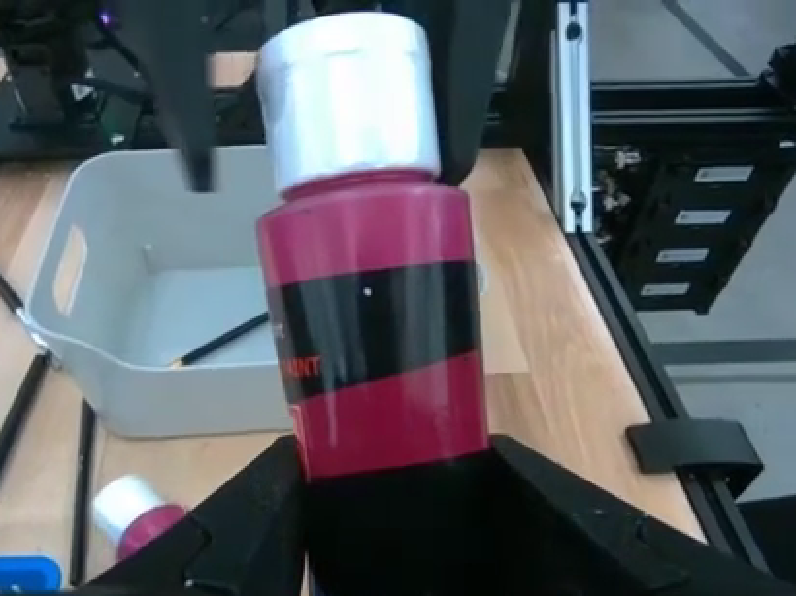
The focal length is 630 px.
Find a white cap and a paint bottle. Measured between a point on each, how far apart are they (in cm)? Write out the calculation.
White cap: pixel (346, 98), depth: about 8.6 cm
Paint bottle: pixel (367, 231), depth: about 8.5 cm
Gap across the image: about 1.9 cm
Depth gap = 8.6 - 8.5 = 0.1 cm
Distance = sqrt(gap across the image^2 + depth gap^2) = sqrt(1.9^2 + 0.1^2) = 1.9 cm
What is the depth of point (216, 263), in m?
0.39
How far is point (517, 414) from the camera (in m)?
0.33
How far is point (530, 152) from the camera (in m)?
0.48
